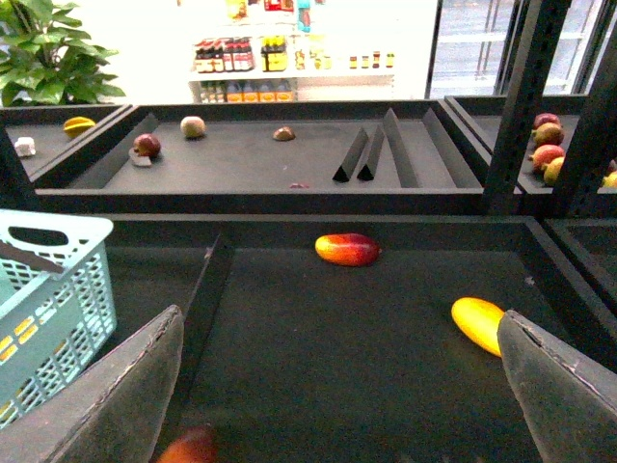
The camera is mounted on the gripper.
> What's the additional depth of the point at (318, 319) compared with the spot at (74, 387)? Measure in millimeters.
~577 mm
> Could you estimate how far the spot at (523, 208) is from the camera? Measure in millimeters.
~816 mm
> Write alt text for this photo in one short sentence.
Gripper fingers over a nearly empty black produce display in a shop-like setting.
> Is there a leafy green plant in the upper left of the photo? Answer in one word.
Yes
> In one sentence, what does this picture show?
A robot or hand-held gripper's two grey fingers reach over black display bins holding a few pieces of fruit, with a pale basket on the left and shelves of bottles and jars in the background.
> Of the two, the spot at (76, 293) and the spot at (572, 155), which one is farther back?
The spot at (572, 155)
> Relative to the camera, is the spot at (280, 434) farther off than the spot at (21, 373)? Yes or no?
Yes
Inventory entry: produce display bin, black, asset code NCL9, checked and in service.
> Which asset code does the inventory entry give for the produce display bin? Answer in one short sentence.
The asset code is NCL9.
